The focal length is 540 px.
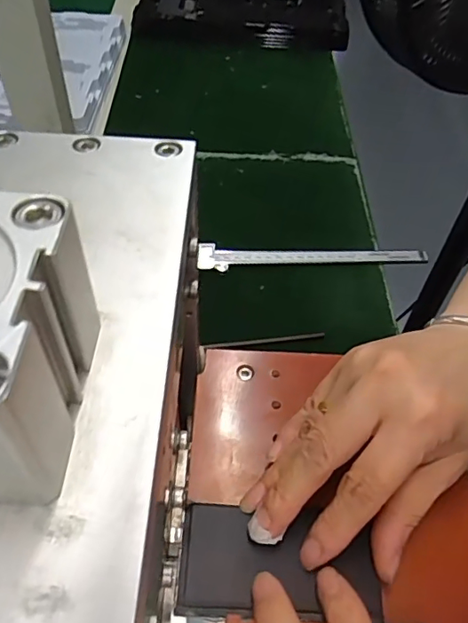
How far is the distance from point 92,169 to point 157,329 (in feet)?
0.245

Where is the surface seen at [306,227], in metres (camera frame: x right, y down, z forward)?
(0.078, -0.089, 0.575)

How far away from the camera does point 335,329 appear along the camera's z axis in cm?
45.7

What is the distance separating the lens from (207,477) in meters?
0.256

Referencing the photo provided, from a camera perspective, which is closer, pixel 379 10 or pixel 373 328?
pixel 373 328

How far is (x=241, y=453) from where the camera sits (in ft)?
0.870

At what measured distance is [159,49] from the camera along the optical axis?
0.745 meters

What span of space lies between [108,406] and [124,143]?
0.111 meters

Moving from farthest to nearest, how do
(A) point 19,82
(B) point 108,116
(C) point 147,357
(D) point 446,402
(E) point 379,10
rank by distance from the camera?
1. (B) point 108,116
2. (E) point 379,10
3. (A) point 19,82
4. (D) point 446,402
5. (C) point 147,357

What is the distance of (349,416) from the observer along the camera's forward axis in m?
0.220

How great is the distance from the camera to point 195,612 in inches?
8.32

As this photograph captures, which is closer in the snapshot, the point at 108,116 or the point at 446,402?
the point at 446,402

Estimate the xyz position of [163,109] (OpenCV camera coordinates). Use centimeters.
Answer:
(-8.9, -25.8, 69.4)

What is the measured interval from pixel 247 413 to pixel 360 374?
75 millimetres

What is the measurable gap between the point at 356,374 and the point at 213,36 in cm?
68.6

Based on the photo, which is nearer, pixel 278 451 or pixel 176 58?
pixel 278 451

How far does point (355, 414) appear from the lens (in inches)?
8.60

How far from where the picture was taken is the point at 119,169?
18.8 cm

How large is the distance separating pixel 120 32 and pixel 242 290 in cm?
48.5

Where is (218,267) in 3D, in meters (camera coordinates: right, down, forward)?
(-0.014, -0.040, 0.496)

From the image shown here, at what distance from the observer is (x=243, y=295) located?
0.475 metres

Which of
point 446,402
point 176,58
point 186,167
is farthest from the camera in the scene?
point 176,58
